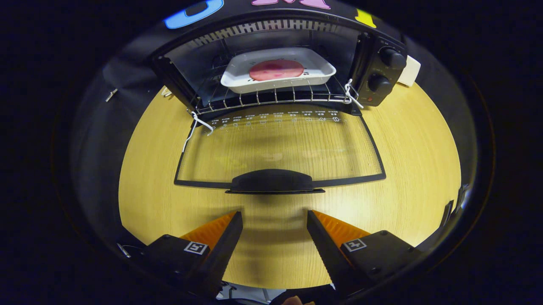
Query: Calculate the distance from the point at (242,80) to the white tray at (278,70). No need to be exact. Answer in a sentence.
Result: I get 2 inches.
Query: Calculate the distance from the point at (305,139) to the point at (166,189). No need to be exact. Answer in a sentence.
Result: I get 10 inches.
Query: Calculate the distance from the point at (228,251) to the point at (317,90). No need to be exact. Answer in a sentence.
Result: I get 9 inches.
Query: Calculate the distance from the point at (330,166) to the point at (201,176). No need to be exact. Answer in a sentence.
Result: I get 7 inches.
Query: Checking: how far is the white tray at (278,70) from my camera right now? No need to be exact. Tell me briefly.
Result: Roughly 6 inches.
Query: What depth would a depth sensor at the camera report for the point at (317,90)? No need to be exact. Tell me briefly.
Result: Approximately 6 inches.
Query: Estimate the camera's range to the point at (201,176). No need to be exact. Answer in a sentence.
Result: It's 7 inches away.
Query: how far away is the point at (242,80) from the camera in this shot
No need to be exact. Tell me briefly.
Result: About 6 inches.
